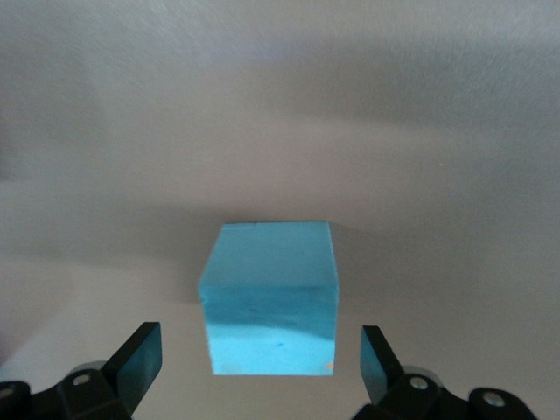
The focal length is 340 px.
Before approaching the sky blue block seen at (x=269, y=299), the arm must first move 5 millimeters right and 25 millimeters up.
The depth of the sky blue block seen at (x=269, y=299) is 152 millimeters.
